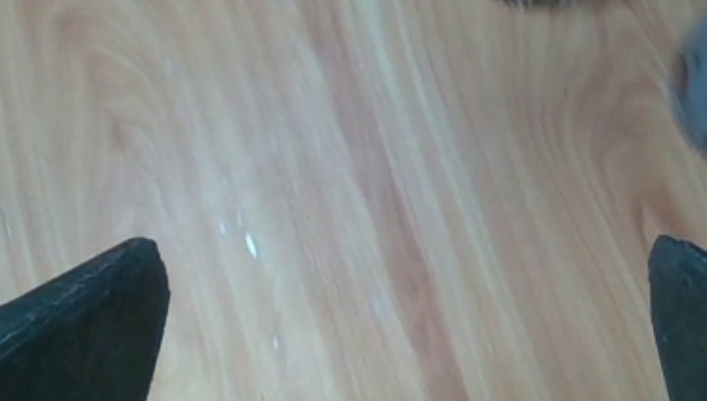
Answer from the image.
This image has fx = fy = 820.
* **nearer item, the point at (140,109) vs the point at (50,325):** the point at (50,325)
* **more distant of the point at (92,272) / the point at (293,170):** the point at (293,170)
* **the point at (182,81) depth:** 33.3 centimetres
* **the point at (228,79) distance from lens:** 33.0 centimetres
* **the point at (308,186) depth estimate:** 31.9 centimetres
